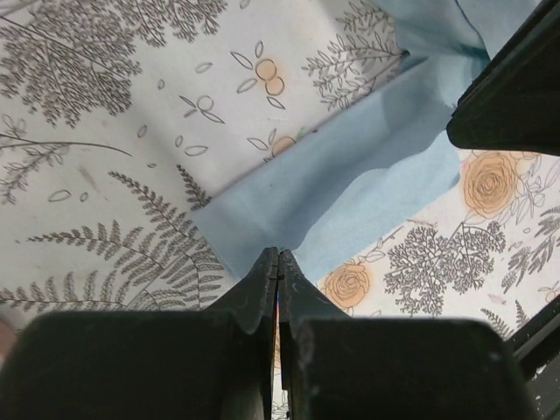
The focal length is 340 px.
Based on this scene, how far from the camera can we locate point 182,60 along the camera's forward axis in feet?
0.474

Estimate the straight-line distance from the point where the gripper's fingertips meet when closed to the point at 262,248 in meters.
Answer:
0.019

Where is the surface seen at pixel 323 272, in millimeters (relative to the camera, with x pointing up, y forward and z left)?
(-32, 182, -22)

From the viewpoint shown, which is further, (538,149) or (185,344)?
(538,149)

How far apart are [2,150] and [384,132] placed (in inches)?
6.67

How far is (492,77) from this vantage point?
0.117m

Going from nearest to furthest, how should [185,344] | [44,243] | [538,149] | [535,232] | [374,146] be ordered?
[185,344]
[538,149]
[44,243]
[374,146]
[535,232]

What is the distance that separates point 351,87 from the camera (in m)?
0.167

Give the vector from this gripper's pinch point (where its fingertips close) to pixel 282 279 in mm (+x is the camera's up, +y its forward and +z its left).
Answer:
(-1, -43, -2)

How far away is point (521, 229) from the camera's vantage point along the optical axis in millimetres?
215

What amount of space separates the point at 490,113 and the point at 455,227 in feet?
0.302

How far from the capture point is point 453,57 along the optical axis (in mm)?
173

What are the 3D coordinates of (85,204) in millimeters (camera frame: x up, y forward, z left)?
(4, 146, 84)

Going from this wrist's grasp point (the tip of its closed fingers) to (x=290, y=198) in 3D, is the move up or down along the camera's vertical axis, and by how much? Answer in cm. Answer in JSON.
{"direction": "up", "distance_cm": 2.7}

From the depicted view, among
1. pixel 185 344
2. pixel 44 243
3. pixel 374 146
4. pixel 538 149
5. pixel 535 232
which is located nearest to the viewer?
pixel 185 344

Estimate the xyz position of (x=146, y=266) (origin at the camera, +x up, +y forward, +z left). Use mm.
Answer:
(-25, 158, 62)

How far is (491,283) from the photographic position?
217 mm

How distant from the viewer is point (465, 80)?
18.0 centimetres

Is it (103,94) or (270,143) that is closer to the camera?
(103,94)

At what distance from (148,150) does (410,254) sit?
0.491ft

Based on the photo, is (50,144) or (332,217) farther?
(332,217)

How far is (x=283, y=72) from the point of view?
156mm

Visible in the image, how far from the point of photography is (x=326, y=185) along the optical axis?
0.560 feet

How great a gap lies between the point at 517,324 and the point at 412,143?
155 millimetres

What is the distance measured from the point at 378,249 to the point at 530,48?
4.49 inches

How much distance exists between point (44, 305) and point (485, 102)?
0.199m

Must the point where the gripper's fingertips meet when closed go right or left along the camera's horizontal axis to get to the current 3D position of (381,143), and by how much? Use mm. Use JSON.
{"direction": "right", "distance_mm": 54}
